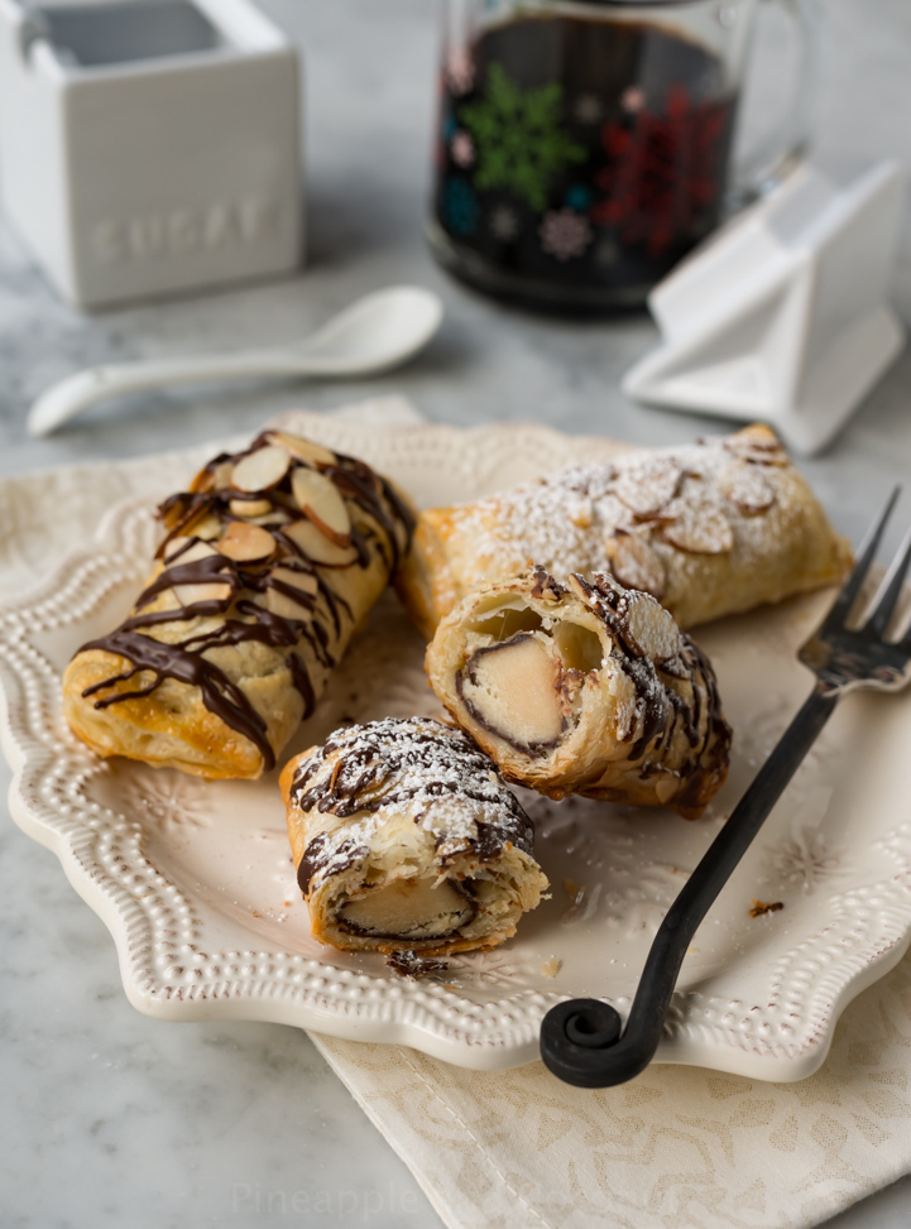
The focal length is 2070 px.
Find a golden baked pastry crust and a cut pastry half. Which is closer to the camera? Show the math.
Golden baked pastry crust: pixel (639, 532), depth ≈ 45.6 cm
Cut pastry half: pixel (584, 690), depth ≈ 39.8 cm
Comparison: 39.8 < 45.6
Closer to the camera: cut pastry half
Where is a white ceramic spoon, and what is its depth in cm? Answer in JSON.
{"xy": [319, 358], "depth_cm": 55.7}
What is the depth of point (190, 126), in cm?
54.0
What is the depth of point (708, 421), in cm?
55.7
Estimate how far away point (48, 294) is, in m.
0.58
